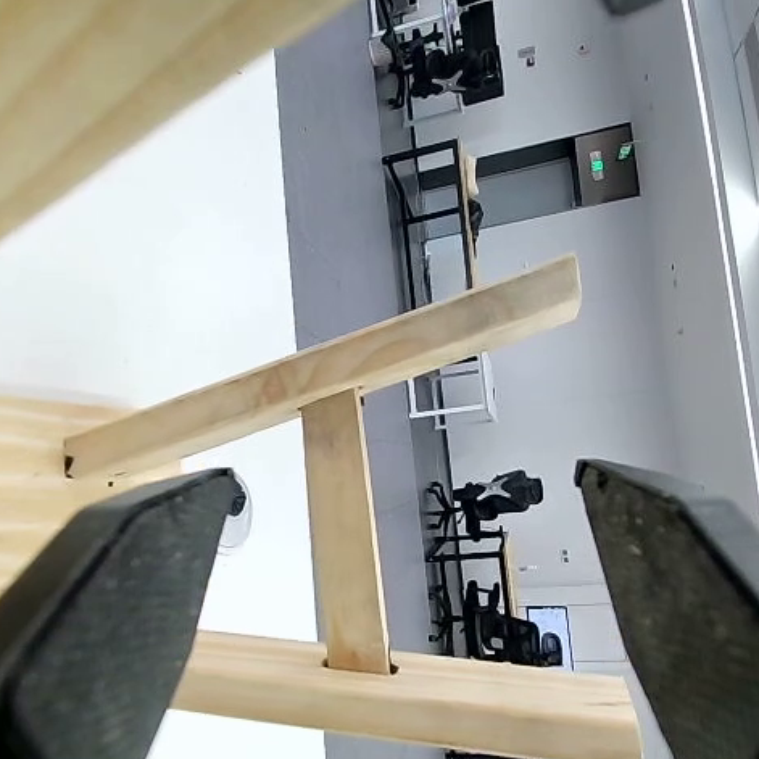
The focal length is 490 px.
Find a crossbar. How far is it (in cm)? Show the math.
Position in the image: (337, 366)
Opposite edges: (316, 345), (333, 394)
Span in pixels = sqrt((333 - 316)^2 + (394 - 345)^2) = 52 px
True span ≈ 2.0 cm
Depth = focal length * true span / span in pixels = 490 * 2.0 / 52 = 18.8 cm
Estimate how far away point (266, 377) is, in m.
0.190
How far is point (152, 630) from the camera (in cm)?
7.1
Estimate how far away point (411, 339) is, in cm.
17.5
